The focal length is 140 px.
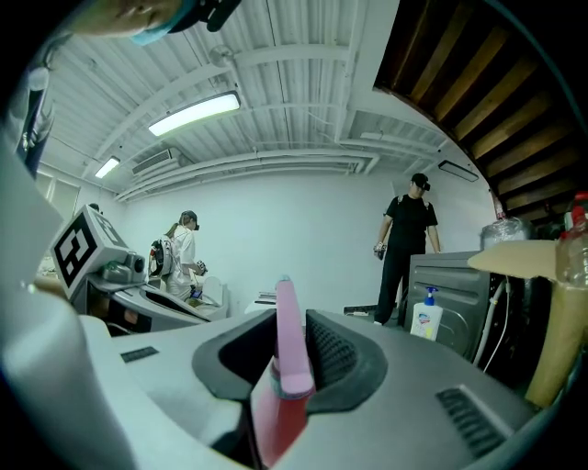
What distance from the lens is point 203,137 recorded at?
1492 millimetres

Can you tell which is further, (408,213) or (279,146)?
(279,146)

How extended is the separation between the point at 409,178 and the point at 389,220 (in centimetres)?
154.5

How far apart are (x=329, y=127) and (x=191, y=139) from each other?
6.407 feet

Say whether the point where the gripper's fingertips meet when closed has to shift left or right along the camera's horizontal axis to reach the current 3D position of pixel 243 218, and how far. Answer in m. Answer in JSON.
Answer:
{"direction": "left", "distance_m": 0.797}

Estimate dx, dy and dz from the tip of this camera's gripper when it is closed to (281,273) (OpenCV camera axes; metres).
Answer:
(-0.181, 0.455, 1.855)

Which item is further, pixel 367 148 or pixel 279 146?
pixel 279 146

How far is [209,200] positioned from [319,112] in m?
2.135

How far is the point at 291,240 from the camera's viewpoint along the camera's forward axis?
1.999 meters

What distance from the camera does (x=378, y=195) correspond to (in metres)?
2.001

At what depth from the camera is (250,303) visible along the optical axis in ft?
6.362

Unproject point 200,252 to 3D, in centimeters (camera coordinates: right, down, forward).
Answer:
(-157.5, 24.9, 206.1)

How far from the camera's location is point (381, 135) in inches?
51.62

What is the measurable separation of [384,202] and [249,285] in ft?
8.185

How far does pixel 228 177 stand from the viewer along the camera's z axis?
2.071 m

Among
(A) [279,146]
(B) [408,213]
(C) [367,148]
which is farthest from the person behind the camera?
(A) [279,146]

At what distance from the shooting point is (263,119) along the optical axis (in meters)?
1.406

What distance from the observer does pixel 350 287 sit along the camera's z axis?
188.5cm

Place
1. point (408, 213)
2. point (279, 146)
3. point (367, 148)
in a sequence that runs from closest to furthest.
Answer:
point (408, 213), point (367, 148), point (279, 146)

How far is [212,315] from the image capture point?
1520 mm

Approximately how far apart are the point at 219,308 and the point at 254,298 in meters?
0.536

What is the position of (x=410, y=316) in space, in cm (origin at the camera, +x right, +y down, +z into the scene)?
(68.4, 46.3, 61.2)

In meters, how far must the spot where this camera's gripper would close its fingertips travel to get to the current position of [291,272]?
1.900

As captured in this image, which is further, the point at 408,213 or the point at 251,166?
the point at 251,166

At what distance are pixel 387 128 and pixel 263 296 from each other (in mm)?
2966

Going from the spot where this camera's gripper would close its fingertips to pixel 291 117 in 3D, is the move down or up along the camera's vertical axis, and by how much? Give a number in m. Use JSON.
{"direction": "up", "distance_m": 1.546}

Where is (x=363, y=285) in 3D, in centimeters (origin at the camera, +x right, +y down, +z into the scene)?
(102.0, 71.2, 187.5)
